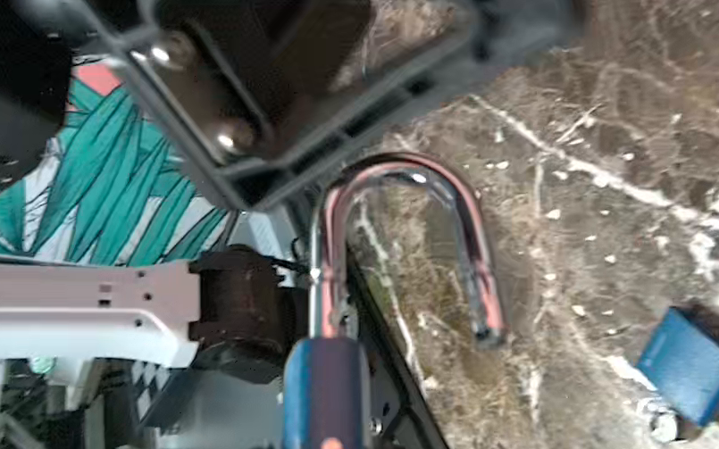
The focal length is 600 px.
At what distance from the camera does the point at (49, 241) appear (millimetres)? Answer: Approx. 731mm.
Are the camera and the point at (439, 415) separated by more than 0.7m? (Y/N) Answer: N.
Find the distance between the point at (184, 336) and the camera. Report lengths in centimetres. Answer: Approx. 42.9cm.
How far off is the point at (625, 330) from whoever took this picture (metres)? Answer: Approx. 0.335m.
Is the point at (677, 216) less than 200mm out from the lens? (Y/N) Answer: N.
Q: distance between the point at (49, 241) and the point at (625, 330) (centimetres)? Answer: Approx. 65.8cm.
